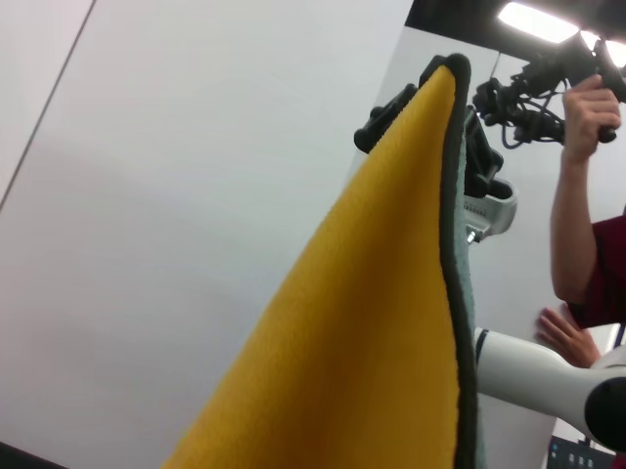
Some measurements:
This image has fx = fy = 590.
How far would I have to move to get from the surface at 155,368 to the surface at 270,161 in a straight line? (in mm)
~304 mm
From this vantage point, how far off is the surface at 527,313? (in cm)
~100.7 cm
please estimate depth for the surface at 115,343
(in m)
~0.747 m
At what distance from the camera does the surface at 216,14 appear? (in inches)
~30.9 in
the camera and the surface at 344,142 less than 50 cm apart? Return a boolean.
false
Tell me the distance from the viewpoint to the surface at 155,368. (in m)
~0.754 m
